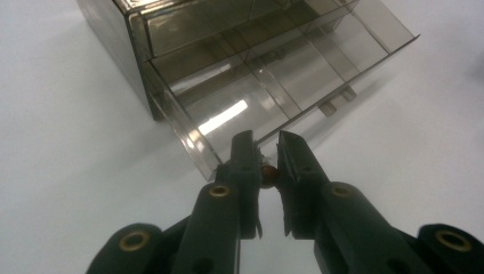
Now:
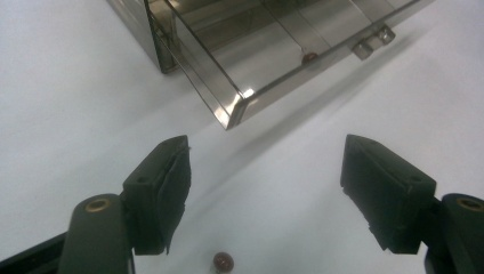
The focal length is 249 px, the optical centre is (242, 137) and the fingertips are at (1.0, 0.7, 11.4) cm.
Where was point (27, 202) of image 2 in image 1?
[32, 243]
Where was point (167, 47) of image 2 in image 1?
[158, 105]
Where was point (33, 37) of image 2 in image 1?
[39, 85]
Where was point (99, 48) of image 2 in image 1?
[98, 95]
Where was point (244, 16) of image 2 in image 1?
[227, 71]
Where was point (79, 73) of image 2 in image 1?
[80, 120]
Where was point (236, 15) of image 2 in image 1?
[220, 73]
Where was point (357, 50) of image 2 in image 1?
[323, 109]
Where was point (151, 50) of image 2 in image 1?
[144, 100]
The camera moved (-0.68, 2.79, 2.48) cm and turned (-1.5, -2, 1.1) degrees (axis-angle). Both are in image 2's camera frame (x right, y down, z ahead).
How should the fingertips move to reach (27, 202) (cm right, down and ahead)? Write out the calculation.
Match in image 1: (32, 243)
Lens distortion: small
With the camera's turn undone = (32, 243) rotated by (1.5, 2, -1.1) degrees = (50, 236)
Parallax in y = 236 - 202 = 34 px
Pixels from centre = 236 - 137 = 99 px
Depth = (focal length × move down - pixels from centre × move ahead) / parallax = (249 × 2.79 - 99 × 2.48) / 34 = (694.71 - 245.52) / 34 = 449.19 / 34 = 13.2 cm
Right of the camera = (x - centre x) × depth / focal length = (27 - 242) × 13.2 / 249 = -11.4 cm
Down from the camera = (y - centre y) × depth / focal length = (202 - 137) × 13.2 / 249 = 3.4 cm
Offset = (right, down, depth) - fingertips = (-11.4, 3.4, 13.2) - (1.0, 0.7, 11.4) = (-12.4, 2.7, 1.8) cm
Between the fingers? no
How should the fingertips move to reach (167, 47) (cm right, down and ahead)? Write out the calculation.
Match in image 1: (158, 105)
Lens distortion: small
With the camera's turn undone = (158, 105) rotated by (1.5, 2, -1.1) degrees = (167, 100)
Parallax in y = 100 - 47 = 53 px
Pixels from centre = 100 - 137 = -37 px
Depth = (focal length × move down - pixels from centre × move ahead) / parallax = (249 × 2.79 - (-37) × 2.48) / 53 = (694.71 - (-91.76)) / 53 = 786.47 / 53 = 14.8 cm
Right of the camera = (x - centre x) × depth / focal length = (167 - 242) × 14.8 / 249 = -4.5 cm
Down from the camera = (y - centre y) × depth / focal length = (47 - 137) × 14.8 / 249 = -5.3 cm
Offset = (right, down, depth) - fingertips = (-4.5, -5.3, 14.8) - (1.0, 0.7, 11.4) = (-5.5, -6.0, 3.4) cm
Between the fingers? no
